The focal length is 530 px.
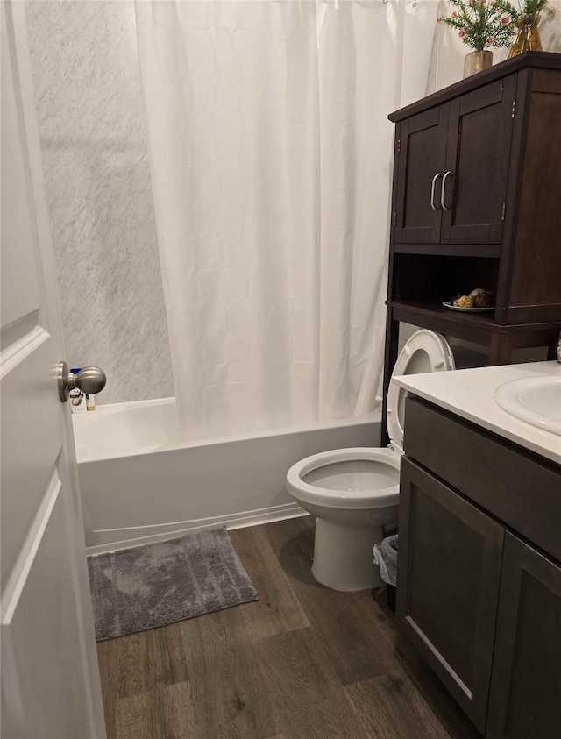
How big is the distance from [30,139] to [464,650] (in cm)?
136

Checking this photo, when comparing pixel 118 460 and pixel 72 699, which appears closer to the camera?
pixel 72 699

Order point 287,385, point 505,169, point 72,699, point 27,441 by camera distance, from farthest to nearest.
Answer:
point 287,385 → point 505,169 → point 72,699 → point 27,441

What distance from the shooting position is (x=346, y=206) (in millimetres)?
2162

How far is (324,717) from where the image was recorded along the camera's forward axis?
1.40 m

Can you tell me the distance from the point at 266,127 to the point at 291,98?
14 cm

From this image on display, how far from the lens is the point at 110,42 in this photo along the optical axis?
2299 mm

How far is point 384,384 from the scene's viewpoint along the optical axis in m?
2.16

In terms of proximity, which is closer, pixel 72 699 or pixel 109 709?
pixel 72 699

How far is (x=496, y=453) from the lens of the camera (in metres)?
1.07

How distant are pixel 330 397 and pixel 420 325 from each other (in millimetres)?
618

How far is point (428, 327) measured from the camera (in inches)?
72.4

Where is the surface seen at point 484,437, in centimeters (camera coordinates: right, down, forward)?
(43, 14, 111)

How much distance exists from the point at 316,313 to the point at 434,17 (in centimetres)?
124

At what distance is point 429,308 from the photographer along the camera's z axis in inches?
72.6

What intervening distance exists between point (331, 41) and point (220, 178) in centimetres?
66

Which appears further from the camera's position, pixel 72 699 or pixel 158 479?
pixel 158 479

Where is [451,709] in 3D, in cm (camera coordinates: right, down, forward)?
(46, 91, 141)

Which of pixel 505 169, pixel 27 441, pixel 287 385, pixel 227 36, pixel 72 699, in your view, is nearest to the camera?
pixel 27 441

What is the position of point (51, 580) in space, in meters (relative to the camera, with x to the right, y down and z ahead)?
(-0.32, 0.30, 0.74)

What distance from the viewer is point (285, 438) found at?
2.28m

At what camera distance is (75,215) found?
2.44 meters

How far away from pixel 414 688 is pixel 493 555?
2.09ft
